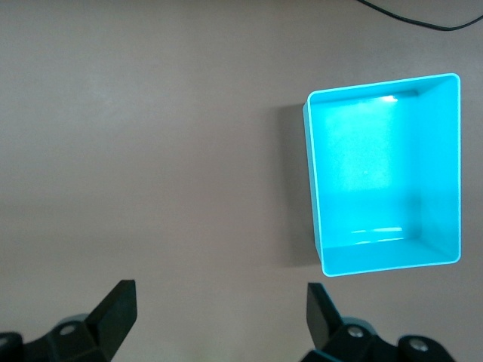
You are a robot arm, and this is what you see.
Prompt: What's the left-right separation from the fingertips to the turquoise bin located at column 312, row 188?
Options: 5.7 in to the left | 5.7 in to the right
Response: 5.7 in to the right

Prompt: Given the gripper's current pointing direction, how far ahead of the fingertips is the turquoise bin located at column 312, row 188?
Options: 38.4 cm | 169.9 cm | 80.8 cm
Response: 38.4 cm

